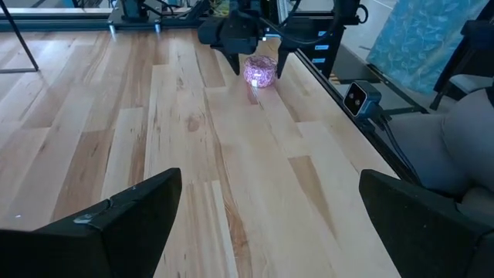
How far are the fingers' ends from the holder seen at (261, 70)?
Roughly 14.3 in
